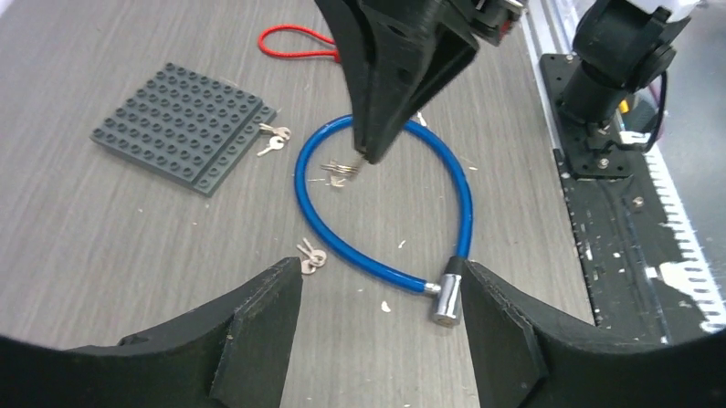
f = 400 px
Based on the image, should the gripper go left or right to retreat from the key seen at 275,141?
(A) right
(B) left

(A) right

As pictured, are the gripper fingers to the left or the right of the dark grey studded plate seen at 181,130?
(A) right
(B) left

(A) right

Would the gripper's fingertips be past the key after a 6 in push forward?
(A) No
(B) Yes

(A) No

